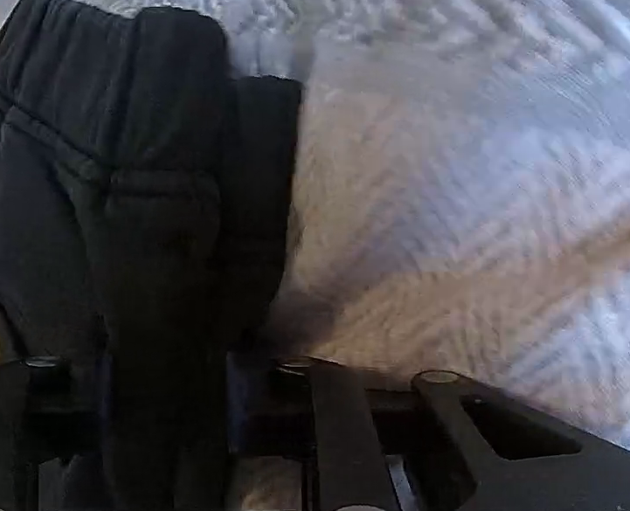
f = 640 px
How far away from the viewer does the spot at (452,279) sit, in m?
0.113 m or so.

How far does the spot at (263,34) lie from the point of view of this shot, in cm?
It's 19.1 cm away.

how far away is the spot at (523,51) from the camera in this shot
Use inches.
Depth: 4.1 in.

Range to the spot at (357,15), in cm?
Maybe 14.4 cm.

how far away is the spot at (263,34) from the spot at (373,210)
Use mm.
~92 mm

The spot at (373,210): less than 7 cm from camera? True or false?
False

